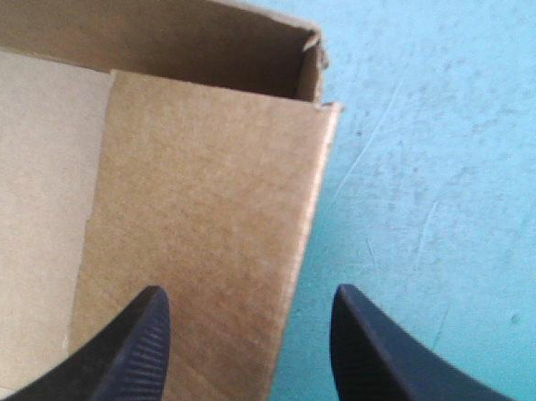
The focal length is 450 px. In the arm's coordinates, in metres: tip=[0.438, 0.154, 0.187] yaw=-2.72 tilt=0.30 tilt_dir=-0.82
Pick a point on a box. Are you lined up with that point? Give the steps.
Box: at (79, 100)
Going straight down, the gripper lands at: (245, 318)
Offset right in the image ≈ -0.090 m
Offset up in the image ≈ 0.070 m
Image right, in the arm's axes = (cos(yaw), sin(yaw)) = (cos(-2.72), sin(-2.72)) = (-0.912, -0.409)
Image up, in the arm's axes = (-sin(yaw), cos(yaw)) = (0.409, -0.912)
Move = offset right × image right + offset up × image up = -0.090 × (-0.912, -0.409) + 0.070 × (0.409, -0.912) = (0.111, -0.027) m
Target = tip + move = (0.438, 0.154) + (0.111, -0.027) = (0.549, 0.127) m
Distance to move = √(0.111² + (-0.027)²) = 0.114 m
Lined up (within 0.02 m)? 0.114 ≥ 0.02, so no
